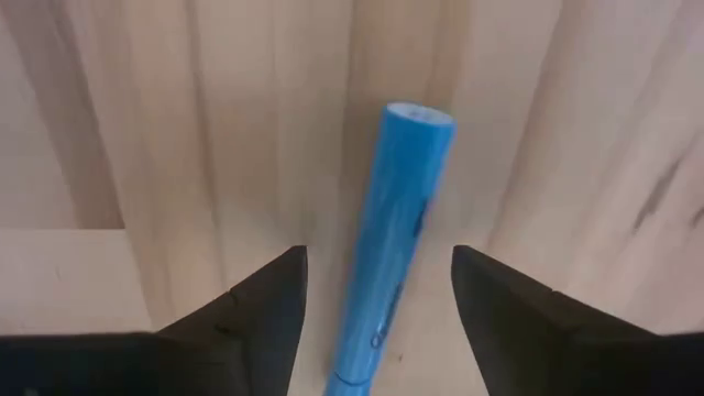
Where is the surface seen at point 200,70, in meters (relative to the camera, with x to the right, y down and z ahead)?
(-0.038, -0.033, 0.090)

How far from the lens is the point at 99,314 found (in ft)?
0.403

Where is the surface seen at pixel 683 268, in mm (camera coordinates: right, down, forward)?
(129, 26, 135)

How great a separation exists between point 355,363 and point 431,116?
0.084 metres

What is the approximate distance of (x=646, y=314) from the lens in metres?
0.146

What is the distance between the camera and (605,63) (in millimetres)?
97

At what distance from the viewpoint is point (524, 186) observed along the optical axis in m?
0.113

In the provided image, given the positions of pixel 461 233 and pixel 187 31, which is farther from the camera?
pixel 461 233

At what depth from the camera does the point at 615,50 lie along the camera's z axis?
0.313 ft

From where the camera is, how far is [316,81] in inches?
3.67

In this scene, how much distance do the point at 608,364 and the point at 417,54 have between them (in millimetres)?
77

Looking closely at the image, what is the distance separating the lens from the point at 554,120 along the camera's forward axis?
0.340 feet

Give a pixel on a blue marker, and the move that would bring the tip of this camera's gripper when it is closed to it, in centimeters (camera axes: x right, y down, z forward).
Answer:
(393, 238), offset (0.2, -0.8, -1.2)

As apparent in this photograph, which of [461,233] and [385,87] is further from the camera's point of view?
[461,233]

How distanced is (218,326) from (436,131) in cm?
6.2

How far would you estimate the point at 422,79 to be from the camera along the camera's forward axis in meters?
0.095

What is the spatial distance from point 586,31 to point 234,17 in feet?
0.297

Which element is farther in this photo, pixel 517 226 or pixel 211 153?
pixel 517 226
